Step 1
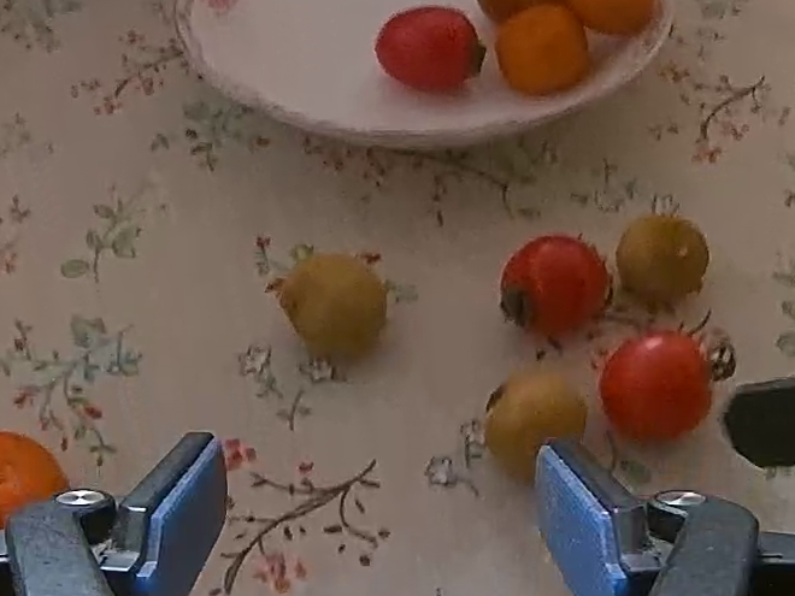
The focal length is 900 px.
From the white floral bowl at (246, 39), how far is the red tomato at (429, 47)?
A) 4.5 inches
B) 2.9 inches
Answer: B
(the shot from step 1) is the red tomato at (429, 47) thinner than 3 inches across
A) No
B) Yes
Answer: B
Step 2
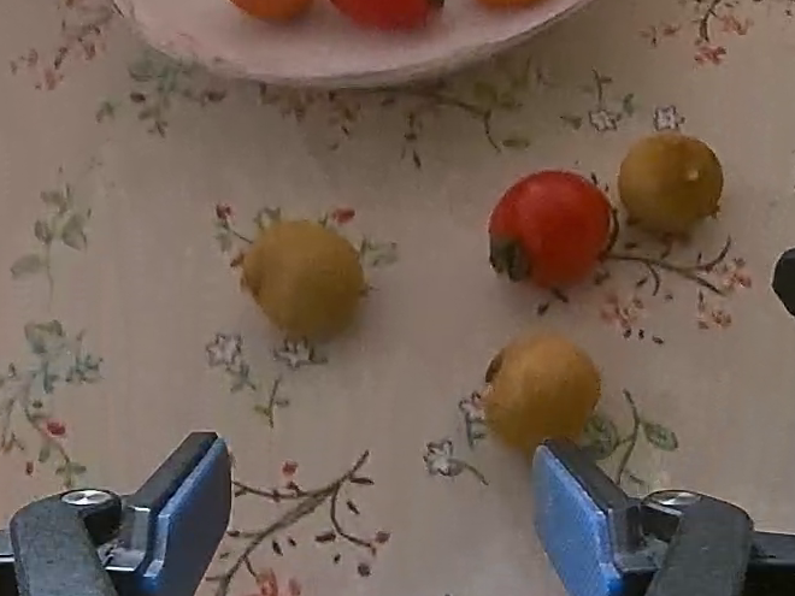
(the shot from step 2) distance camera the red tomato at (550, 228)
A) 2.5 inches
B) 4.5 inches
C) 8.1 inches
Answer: C
